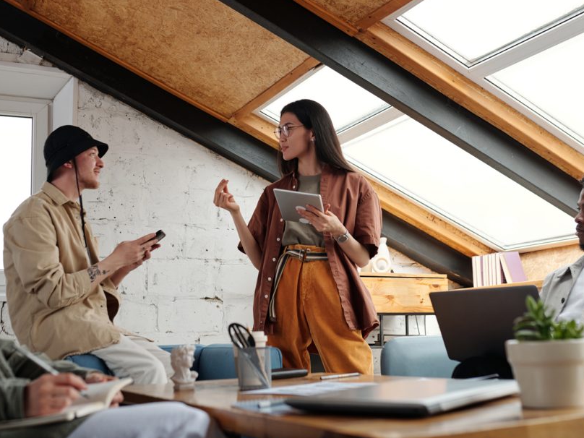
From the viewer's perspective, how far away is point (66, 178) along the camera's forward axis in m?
2.59

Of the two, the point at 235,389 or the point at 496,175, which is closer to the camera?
the point at 235,389

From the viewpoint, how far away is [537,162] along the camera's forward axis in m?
3.35

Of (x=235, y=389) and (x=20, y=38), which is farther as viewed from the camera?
(x=20, y=38)

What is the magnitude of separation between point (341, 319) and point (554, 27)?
1.40m

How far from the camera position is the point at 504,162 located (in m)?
3.28

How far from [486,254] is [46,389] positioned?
376 centimetres

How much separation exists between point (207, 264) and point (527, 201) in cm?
187

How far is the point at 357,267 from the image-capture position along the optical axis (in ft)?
9.42

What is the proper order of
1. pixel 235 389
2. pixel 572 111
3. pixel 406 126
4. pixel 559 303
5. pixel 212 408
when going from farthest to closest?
1. pixel 406 126
2. pixel 572 111
3. pixel 559 303
4. pixel 235 389
5. pixel 212 408

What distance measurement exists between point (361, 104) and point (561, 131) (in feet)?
3.33

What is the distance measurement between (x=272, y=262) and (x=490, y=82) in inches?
51.5

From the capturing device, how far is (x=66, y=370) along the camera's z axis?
1.57 metres

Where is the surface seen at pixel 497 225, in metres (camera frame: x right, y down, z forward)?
(1.22, 0.04, 4.18)

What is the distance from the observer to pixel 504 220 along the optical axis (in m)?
4.10

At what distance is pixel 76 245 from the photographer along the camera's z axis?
98.4 inches

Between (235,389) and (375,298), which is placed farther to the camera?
(375,298)

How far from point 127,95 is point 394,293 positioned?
198 cm

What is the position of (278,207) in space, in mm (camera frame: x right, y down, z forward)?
(-51, -42, 2619)

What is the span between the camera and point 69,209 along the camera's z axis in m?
2.54

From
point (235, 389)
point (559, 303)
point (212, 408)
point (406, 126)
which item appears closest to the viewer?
point (212, 408)

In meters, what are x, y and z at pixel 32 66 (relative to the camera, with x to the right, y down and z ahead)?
(-1.47, -0.86, 3.84)

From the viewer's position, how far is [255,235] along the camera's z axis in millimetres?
2813
